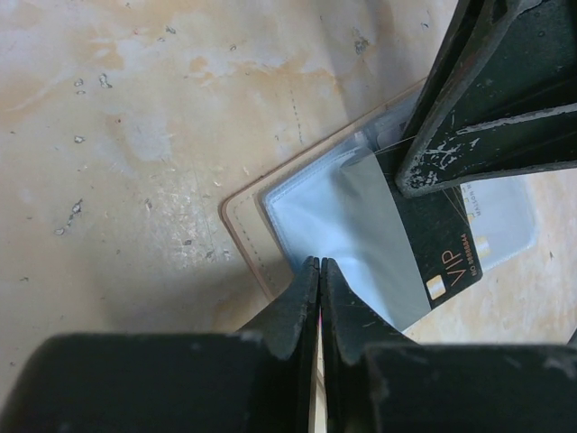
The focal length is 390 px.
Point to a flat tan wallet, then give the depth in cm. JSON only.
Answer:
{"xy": [241, 226], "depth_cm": 14.2}

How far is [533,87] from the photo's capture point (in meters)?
0.120

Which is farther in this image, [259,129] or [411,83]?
[411,83]

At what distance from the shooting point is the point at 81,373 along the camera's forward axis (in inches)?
1.28

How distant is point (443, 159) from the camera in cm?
14.6

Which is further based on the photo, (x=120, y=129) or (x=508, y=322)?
(x=508, y=322)

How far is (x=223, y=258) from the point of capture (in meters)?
0.138

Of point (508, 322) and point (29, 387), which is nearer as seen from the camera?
point (29, 387)

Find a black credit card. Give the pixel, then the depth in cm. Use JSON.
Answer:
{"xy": [452, 257], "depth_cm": 18.1}

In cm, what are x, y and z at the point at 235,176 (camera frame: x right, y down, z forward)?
(-1.9, -1.4, 14.2)

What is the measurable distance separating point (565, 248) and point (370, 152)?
26.7 cm

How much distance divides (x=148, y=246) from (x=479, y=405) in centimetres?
11.2

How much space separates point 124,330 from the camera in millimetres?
120

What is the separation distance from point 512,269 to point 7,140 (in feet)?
0.934

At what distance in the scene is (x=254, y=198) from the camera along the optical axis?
14.6cm

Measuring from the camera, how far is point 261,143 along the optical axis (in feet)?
0.486

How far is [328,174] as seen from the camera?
0.526ft

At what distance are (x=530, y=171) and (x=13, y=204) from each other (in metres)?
0.163

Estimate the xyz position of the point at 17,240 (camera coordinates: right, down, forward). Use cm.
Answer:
(-7.0, 0.6, 10.6)
